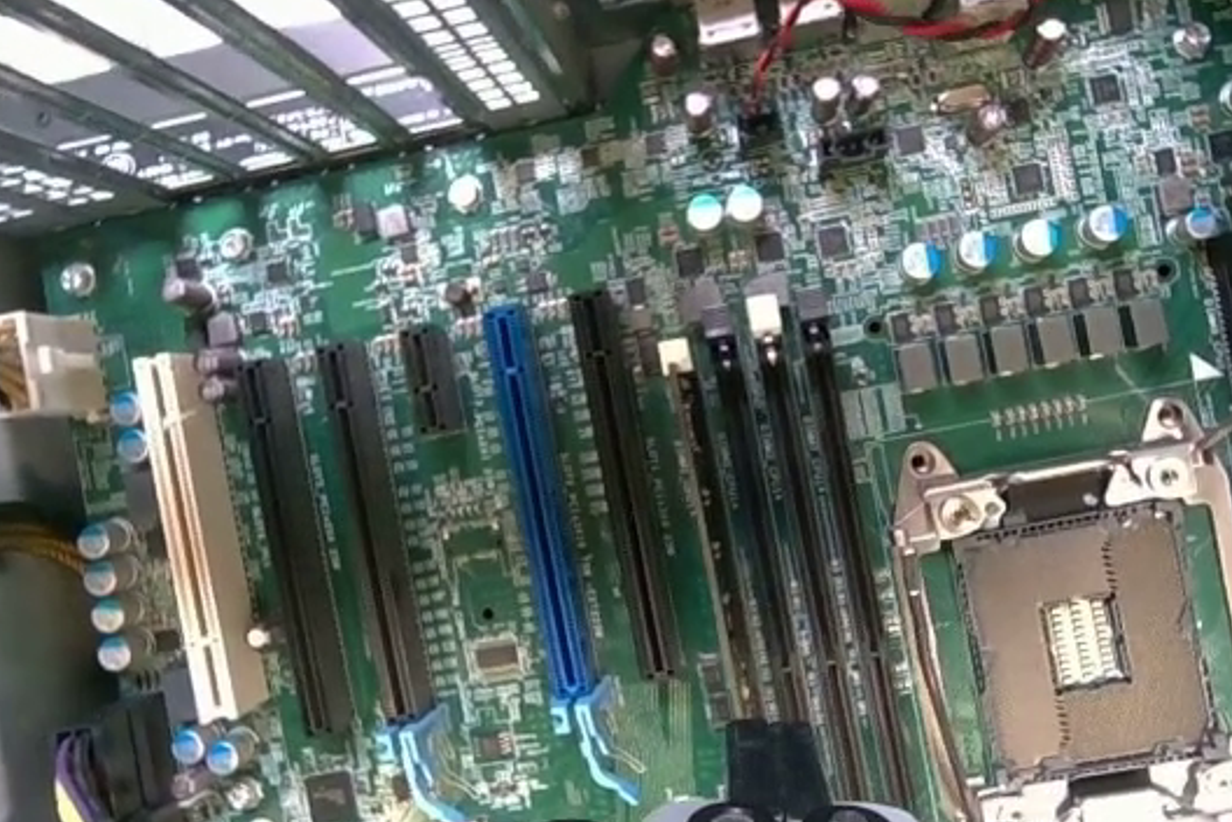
With pixel x increasing to the right, is the image centre's x minus the empty processor socket's x-coordinate positive or negative? -> Negative
Pushing the empty processor socket from its right side in the image, would it travel toward the middle or the edge of the photo? -> The middle
Should a rope on the motherboard at 1025,136 be pulled rightwards to centre it in the frame? -> No
Once the photo is flipped left to right, which side of the frame holds the motherboard at 1025,136, right or left? -> Left
